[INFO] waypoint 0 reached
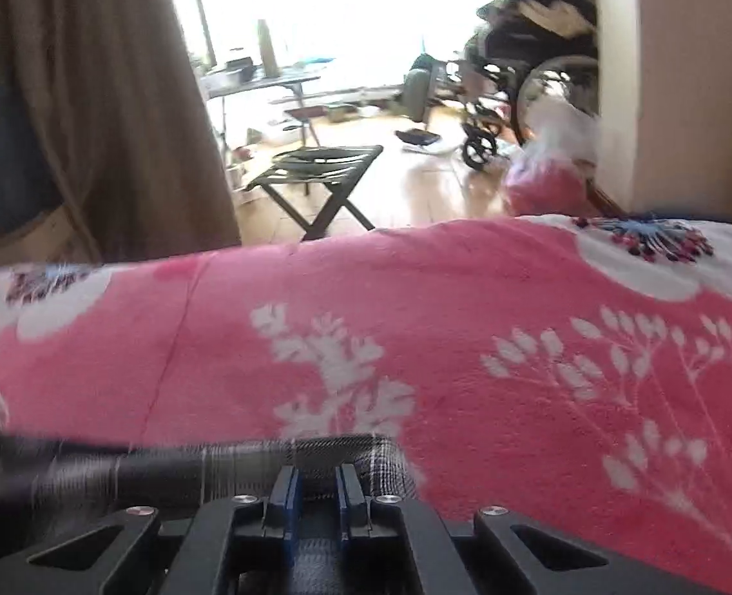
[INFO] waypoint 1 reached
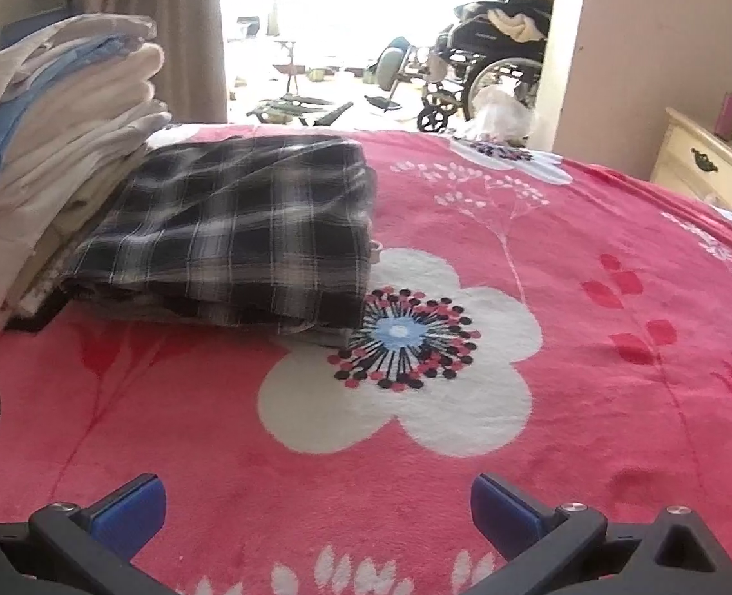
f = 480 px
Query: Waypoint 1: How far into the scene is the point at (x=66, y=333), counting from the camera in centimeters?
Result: 34.5 centimeters
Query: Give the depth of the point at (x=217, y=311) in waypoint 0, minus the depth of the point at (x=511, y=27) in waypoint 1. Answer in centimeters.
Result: -141.2 centimeters
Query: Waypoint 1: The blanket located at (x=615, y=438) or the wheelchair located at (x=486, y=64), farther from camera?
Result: The wheelchair
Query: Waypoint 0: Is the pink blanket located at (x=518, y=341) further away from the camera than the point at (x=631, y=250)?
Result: No
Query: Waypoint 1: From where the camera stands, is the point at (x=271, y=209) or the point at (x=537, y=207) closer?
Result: The point at (x=271, y=209)
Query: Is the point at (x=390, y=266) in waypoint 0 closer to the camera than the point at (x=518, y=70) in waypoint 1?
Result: Yes
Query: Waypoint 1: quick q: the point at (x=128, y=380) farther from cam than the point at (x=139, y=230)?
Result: No
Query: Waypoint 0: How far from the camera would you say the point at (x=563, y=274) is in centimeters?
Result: 31.8 centimeters
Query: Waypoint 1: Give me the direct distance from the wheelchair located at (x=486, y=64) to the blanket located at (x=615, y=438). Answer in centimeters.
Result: 203.5 centimeters
